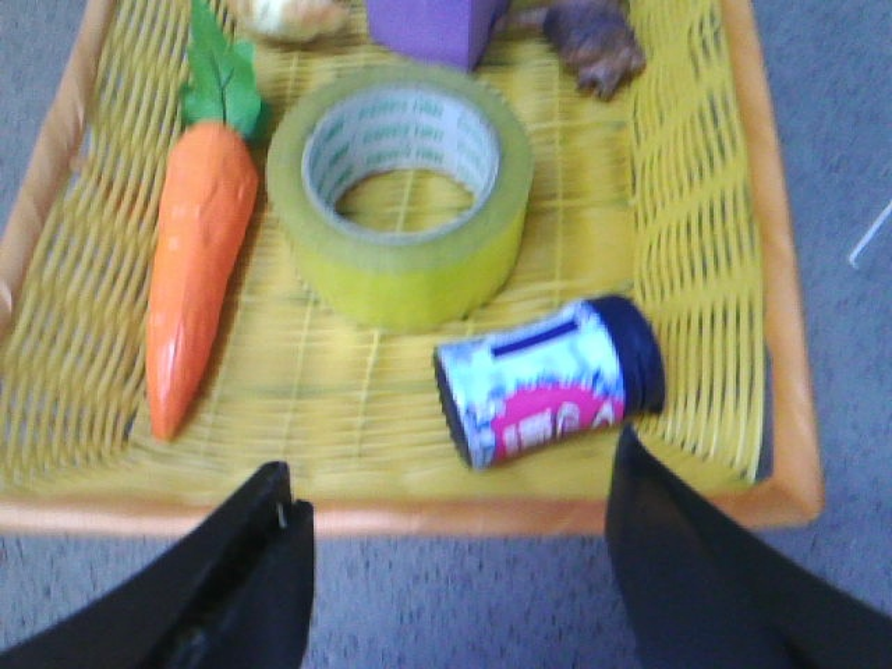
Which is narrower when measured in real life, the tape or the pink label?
pink label
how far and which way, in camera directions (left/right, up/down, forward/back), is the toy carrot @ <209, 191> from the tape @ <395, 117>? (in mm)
81 left / 37 down / 14 back
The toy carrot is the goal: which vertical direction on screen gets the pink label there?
up
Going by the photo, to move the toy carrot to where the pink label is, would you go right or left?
right
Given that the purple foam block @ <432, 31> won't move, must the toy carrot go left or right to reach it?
right
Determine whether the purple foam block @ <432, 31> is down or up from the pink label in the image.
up
